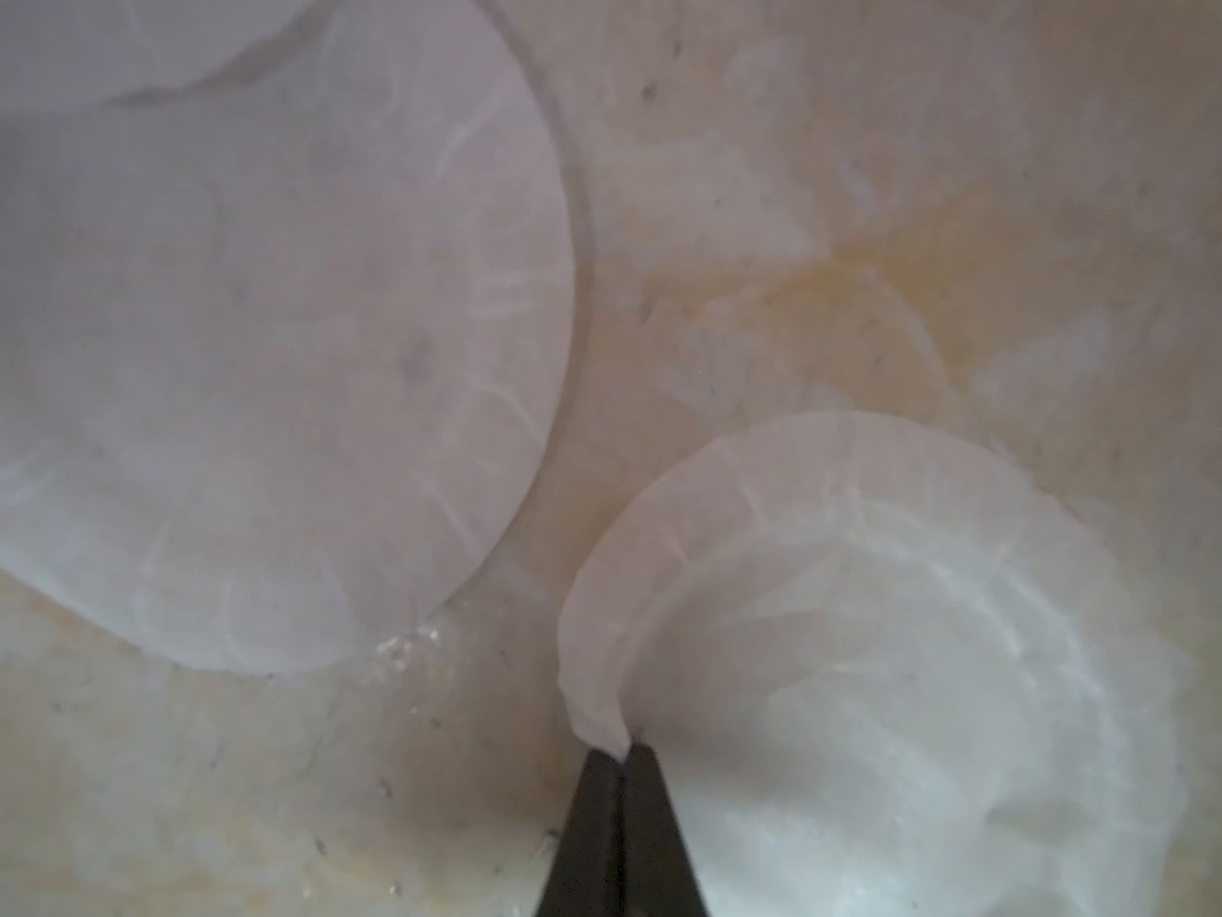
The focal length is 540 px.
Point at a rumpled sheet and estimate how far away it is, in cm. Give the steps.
Location: (918, 702)
Opposite edges: (558, 682), (1177, 682)
Apparent span = 1177 - 558 = 619 px
Real span ≈ 11.1 cm
Depth = focal length · real span / apparent span = 540 · 11.1 / 619 = 9.7 cm
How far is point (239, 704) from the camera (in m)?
0.096
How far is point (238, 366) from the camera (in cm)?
8.7
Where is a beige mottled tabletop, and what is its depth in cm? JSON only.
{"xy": [91, 786], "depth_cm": 9.7}
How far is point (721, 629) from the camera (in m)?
0.094
